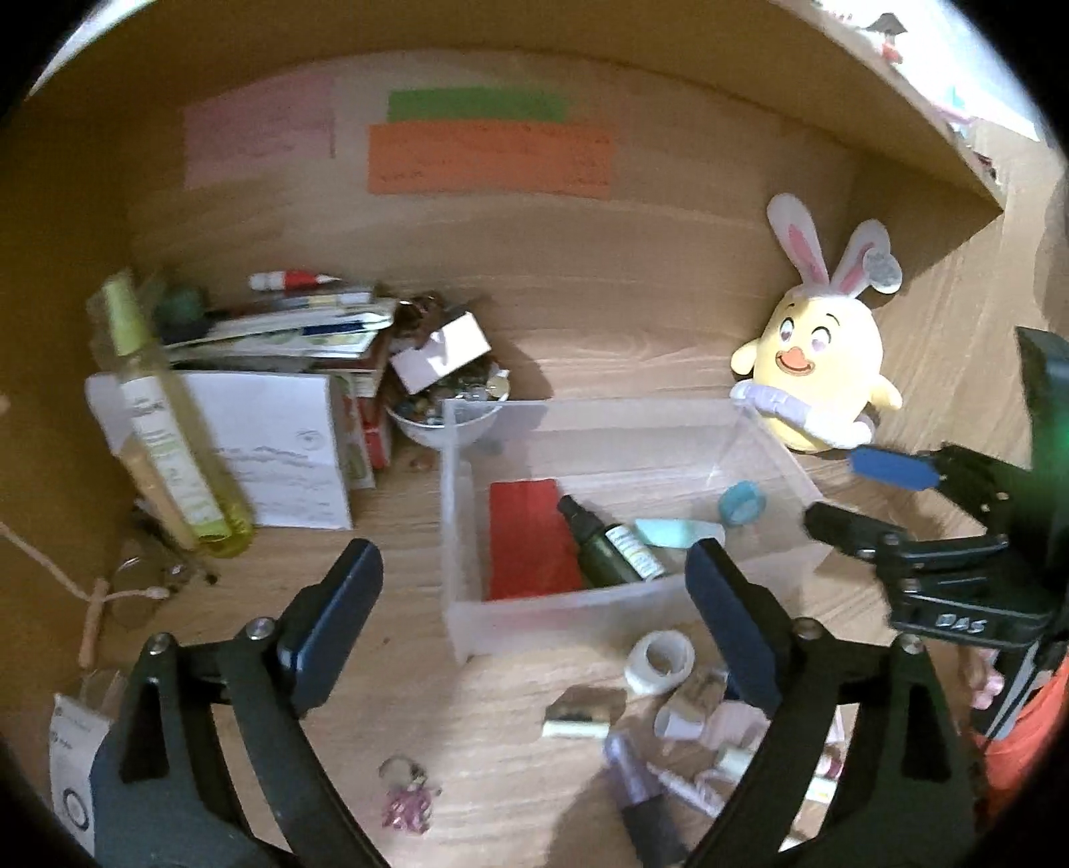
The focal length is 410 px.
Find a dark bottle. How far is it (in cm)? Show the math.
Pixel: (614, 555)
Edges: (580, 567), (624, 525)
Size in pixels = sqrt((624 - 580)^2 + (567 - 525)^2) = 61 px
True size ≈ 3.7 cm
Depth = focal length * true size / size in pixels = 410 * 3.7 / 61 = 24.9 cm
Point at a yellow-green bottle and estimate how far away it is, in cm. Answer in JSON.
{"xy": [209, 501], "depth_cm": 21.5}
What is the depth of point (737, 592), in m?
0.08
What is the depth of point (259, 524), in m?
0.27
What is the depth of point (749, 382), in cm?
41.2
